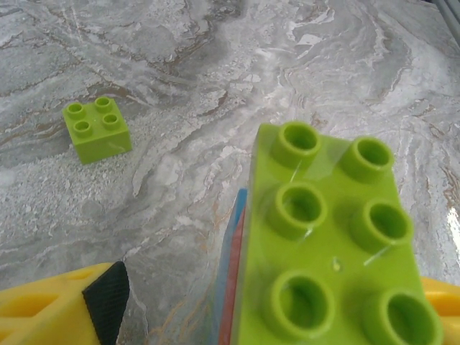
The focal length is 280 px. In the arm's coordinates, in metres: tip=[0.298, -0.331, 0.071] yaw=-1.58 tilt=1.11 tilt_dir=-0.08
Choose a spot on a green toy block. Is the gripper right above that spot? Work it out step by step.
Green toy block: at (327, 237)
Going straight down, the gripper lands at: (237, 279)
Error right in the picture ≈ 0.017 m
Error up in the picture ≈ 0.000 m
Picture right, in the arm's axes = (cos(yaw), sin(yaw)) = (cos(-1.58), sin(-1.58)) = (-0.009, -1.000)
Picture up, in the arm's axes = (-sin(yaw), cos(yaw)) = (1.000, -0.009)
Move = error right * picture right + error up * picture up = 0.017 * (-0.009, -1.000) + 0.000 * (1.000, -0.009) = (0.000, -0.017) m
Goal = tip + move = (0.298, -0.331) + (0.000, -0.017) = (0.298, -0.348) m
Distance to move = sqrt(0.000^2 + (-0.017)^2) = 0.017 m
Lined up (within 0.02 m)? 0.017 < 0.02, so yes
